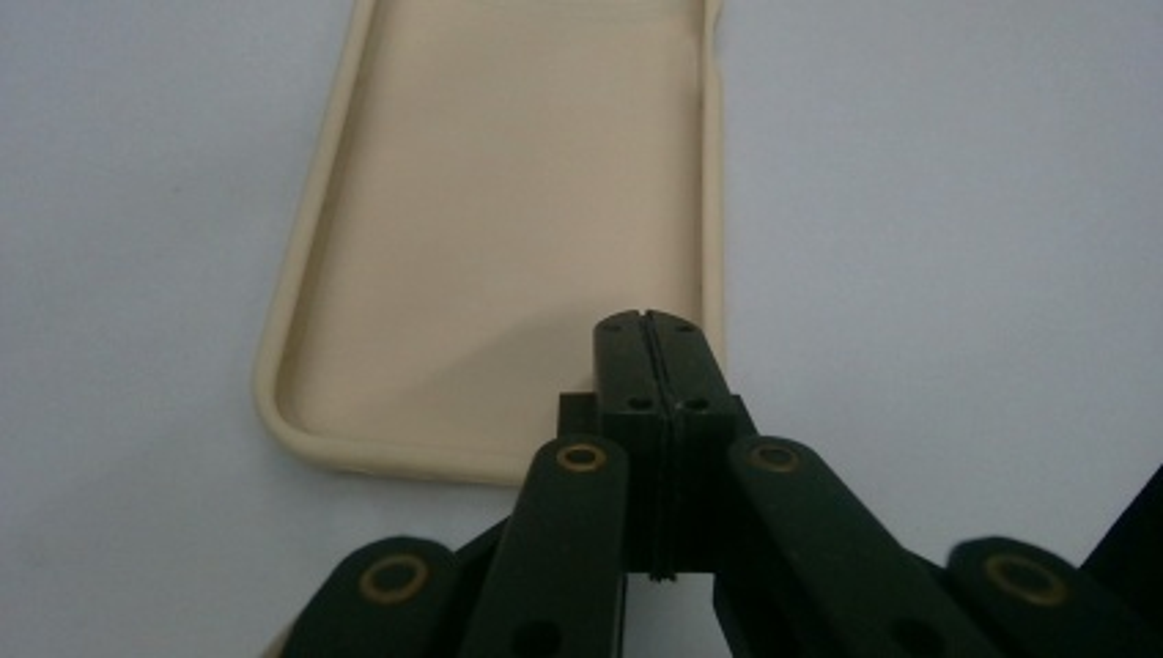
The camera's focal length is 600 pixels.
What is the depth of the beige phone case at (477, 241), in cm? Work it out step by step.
Physical size ≈ 8.5 cm
Endpoints: (292, 241), (720, 241)
Size in the image = 720 - 292 = 428 px
Distance = focal length * physical size / size in the image = 600 * 8.5 / 428 = 11.9 cm
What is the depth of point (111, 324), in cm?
10.8
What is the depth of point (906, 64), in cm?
15.4
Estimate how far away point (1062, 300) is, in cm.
13.4
